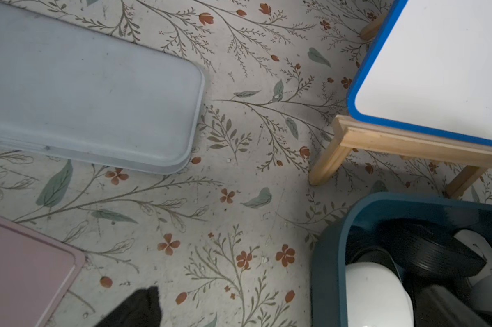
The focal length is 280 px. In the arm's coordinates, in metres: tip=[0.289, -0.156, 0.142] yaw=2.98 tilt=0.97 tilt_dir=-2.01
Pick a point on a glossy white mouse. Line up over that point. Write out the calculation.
Glossy white mouse: at (378, 321)
Where the gripper would land: (219, 293)
Gap right in the picture ≈ 0.098 m
Gap up in the picture ≈ -0.015 m
Picture right, in the arm's axes = (cos(yaw), sin(yaw)) = (cos(2.98), sin(2.98)) = (-0.987, 0.161)
Picture up, in the arm's axes = (-sin(yaw), cos(yaw)) = (-0.161, -0.987)
Move = gap right · picture right + gap up · picture up = 0.098 · (-0.987, 0.161) + (-0.015) · (-0.161, -0.987) = (-0.094, 0.031) m
Goal = tip + move = (0.289, -0.156) + (-0.094, 0.031) = (0.195, -0.125) m
Distance to move = √((-0.094)² + 0.031²) = 0.099 m
Lined up already (within 0.02 m)? 0.099 ≥ 0.02, so no
